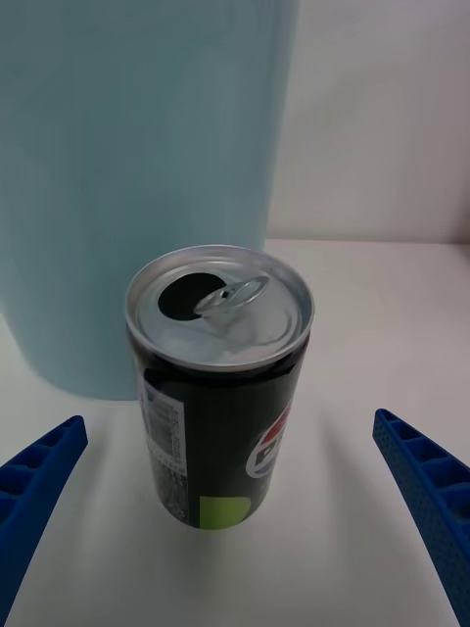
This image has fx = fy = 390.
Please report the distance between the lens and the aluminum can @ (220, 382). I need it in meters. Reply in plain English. Relative to the camera, the aluminum can @ (220, 382) sits at a depth of 0.094 meters.
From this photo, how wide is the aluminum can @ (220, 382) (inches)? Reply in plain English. The estimated width of the aluminum can @ (220, 382) is 1.9 inches.
